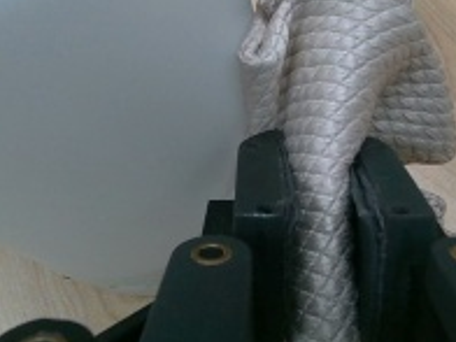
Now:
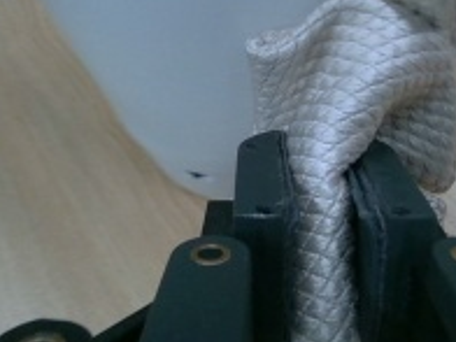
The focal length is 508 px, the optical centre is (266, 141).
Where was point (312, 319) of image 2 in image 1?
moved
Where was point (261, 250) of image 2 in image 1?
on the gripper
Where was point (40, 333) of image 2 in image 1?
on the gripper
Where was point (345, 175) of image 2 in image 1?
moved
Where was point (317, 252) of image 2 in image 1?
moved
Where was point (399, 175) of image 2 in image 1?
on the gripper
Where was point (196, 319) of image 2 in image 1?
on the gripper
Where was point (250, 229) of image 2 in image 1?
on the gripper
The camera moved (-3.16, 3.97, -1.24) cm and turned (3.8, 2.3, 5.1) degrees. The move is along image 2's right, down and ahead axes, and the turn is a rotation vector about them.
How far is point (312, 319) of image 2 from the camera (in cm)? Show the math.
Match in image 1: it moved, so can't triangulate
Estimated depth: about 8.2 cm
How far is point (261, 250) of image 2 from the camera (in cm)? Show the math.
Match in image 1: it moves with the camera, so can't triangulate
Estimated depth: about 7.5 cm
